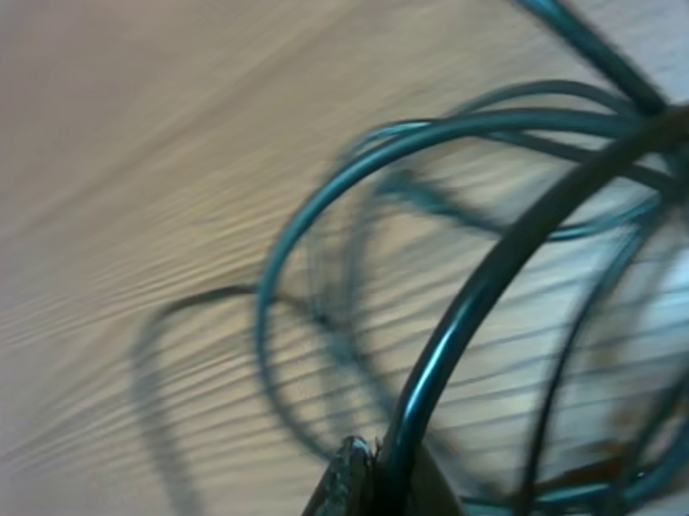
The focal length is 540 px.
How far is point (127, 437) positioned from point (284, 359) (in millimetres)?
146

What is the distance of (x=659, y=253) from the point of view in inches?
6.03

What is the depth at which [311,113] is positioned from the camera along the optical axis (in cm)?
24.7

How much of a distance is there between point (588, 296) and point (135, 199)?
0.268m

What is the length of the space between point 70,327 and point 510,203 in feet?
1.056

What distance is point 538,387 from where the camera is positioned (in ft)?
0.577

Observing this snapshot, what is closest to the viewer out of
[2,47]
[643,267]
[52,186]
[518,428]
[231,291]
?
[643,267]

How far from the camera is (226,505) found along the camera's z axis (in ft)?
0.907

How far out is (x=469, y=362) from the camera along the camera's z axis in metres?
0.193

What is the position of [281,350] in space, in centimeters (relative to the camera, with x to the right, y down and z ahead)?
(-2.9, 4.3, 25.4)

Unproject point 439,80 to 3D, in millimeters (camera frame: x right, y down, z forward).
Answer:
(36, -68, 204)

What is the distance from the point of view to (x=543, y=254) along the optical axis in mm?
176

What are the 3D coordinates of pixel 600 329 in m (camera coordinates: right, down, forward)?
(0.082, 0.023, 0.164)

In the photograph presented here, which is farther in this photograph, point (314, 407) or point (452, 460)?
point (314, 407)

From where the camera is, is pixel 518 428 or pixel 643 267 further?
pixel 518 428

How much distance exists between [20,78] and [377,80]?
0.348 meters

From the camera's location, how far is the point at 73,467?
37.6cm

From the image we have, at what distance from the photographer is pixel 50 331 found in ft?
1.319

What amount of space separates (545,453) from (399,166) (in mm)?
119

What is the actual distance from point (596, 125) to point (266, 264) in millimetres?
161

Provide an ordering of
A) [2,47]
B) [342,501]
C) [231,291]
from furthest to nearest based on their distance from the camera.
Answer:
1. [2,47]
2. [231,291]
3. [342,501]

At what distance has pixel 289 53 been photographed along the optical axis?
0.256m

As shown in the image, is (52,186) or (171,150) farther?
(52,186)
